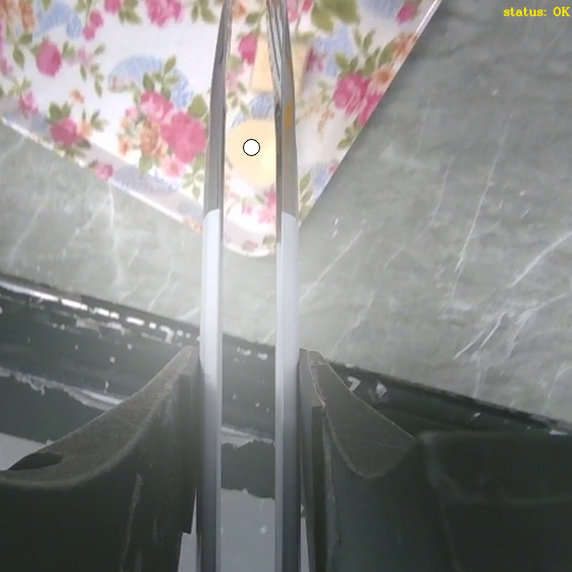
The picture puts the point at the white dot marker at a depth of 276 millimetres.
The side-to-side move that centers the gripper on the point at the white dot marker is 7 millimetres to the left.
